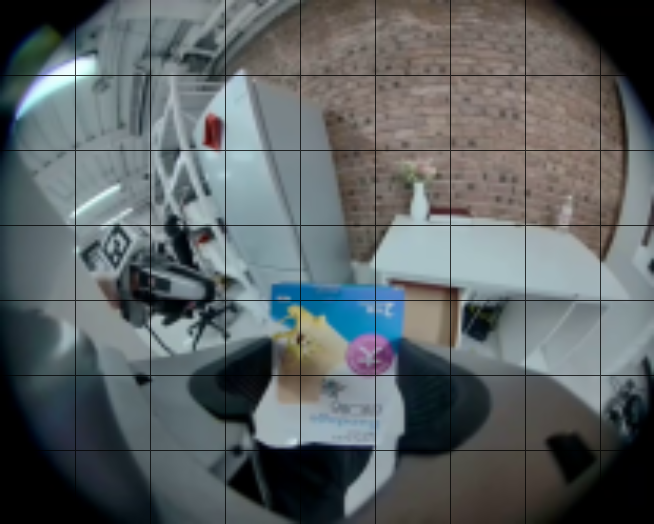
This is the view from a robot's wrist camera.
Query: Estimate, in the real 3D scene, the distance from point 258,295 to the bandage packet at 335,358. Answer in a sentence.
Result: A straight line from point 258,295 to the bandage packet at 335,358 would be 119.1 cm long.
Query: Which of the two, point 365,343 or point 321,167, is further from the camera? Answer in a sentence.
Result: Of point 365,343 and point 321,167, the camera is farther from point 321,167.
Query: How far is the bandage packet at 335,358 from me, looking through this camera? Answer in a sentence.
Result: The distance between the camera and the bandage packet at 335,358 comes out to 8.8 cm.
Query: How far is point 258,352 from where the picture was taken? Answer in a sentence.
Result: From where the picture was taken, point 258,352 is about 7.5 cm away.
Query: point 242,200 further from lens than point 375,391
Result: yes
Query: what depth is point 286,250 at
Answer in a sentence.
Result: Looking through the camera, point 286,250 is about 70.7 cm away.
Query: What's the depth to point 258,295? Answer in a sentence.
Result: The range from the camera to point 258,295 is 112.0 cm.
